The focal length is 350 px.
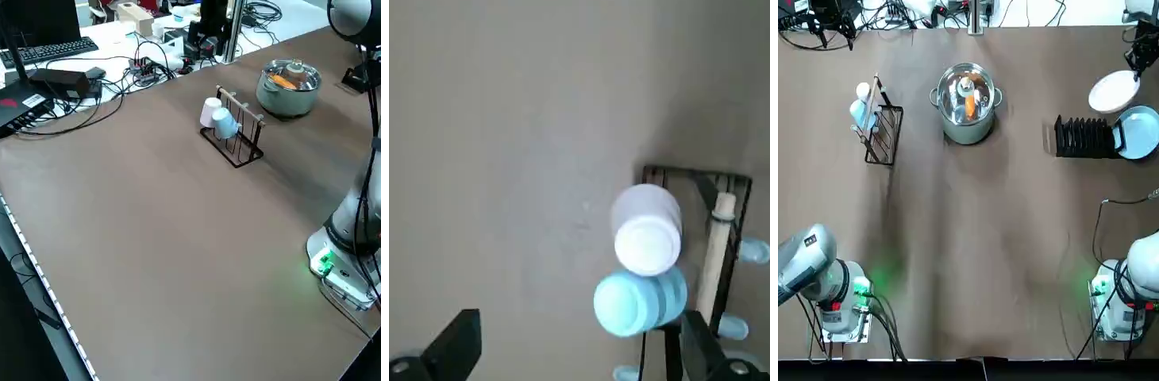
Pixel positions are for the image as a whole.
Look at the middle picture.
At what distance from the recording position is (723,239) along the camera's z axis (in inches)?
10.19

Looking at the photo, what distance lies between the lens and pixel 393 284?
55.1 cm

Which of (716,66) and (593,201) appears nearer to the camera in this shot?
(716,66)

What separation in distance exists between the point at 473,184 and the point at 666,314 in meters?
0.310

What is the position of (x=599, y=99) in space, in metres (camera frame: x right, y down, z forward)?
(0.026, -0.112, 0.429)

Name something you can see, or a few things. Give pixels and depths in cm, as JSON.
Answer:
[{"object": "lilac cup", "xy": [647, 227], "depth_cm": 27.8}]

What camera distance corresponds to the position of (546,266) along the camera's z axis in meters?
0.494

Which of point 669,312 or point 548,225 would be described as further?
point 548,225

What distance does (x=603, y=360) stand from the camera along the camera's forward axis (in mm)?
508

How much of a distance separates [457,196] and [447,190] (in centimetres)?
1.6

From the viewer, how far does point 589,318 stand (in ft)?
1.636

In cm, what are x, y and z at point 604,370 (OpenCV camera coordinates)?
(3.8, 27.5, 51.2)

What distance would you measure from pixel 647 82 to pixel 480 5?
0.223 metres

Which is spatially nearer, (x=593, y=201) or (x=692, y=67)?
(x=692, y=67)

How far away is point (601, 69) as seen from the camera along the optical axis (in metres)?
0.421

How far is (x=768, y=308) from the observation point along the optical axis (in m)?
0.440

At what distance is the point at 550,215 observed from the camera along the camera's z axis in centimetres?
47.6

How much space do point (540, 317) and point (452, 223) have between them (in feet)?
0.622
